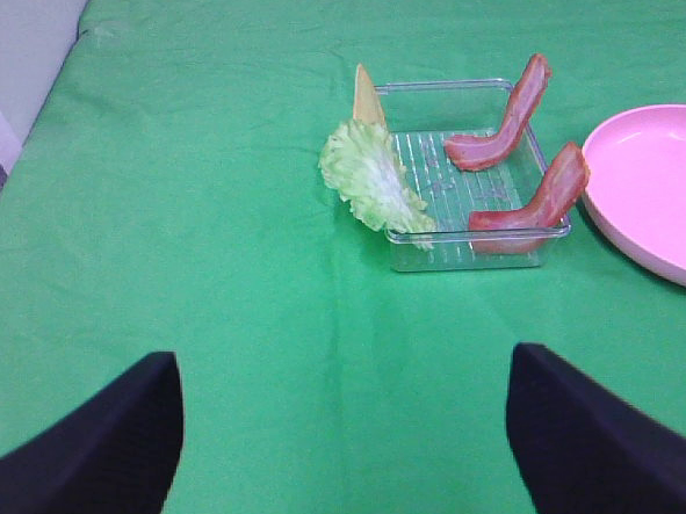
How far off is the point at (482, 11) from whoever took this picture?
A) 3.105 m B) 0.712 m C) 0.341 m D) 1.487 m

B

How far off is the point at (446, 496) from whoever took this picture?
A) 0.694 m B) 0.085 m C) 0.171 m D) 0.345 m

D

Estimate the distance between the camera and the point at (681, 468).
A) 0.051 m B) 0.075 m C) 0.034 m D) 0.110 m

B

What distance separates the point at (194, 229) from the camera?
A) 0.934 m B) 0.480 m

B

